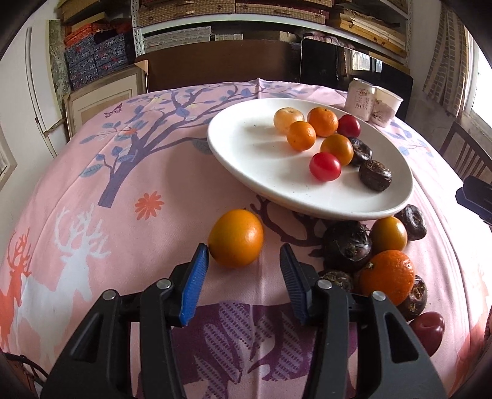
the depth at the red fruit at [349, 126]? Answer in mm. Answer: ~227 millimeters
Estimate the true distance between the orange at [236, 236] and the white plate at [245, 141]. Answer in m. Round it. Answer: ~0.15 meters
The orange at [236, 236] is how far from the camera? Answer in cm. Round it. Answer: ~11 centimeters
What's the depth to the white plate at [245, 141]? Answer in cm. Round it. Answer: ~23 centimeters
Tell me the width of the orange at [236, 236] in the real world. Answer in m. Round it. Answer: ~0.03 meters
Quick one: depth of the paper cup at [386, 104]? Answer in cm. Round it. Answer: ~28 centimeters
